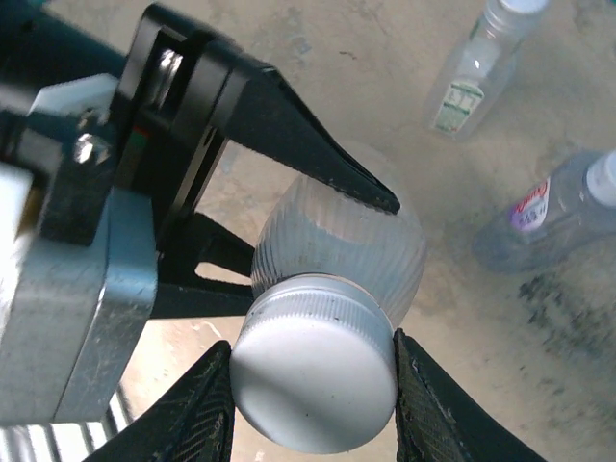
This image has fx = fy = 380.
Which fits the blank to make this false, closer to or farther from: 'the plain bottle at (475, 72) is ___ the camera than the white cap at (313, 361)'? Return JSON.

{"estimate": "closer to"}

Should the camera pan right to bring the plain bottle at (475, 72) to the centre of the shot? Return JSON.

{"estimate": "yes"}

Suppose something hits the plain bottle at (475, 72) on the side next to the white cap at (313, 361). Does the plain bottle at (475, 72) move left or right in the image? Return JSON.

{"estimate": "right"}

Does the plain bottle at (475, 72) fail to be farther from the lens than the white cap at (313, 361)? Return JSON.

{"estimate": "no"}

